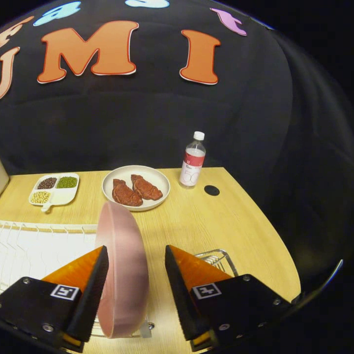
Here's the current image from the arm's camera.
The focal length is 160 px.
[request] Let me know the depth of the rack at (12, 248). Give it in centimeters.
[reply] That's 17.4cm.
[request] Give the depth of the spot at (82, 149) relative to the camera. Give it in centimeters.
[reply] Around 52.4cm.
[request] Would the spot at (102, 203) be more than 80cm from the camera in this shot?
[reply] Nope
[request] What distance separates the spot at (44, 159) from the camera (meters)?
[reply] Estimated at 0.490m.
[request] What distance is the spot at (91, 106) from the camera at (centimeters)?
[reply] I'd estimate 43.7cm.
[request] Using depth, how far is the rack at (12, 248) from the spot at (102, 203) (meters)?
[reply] Approximately 0.280m.
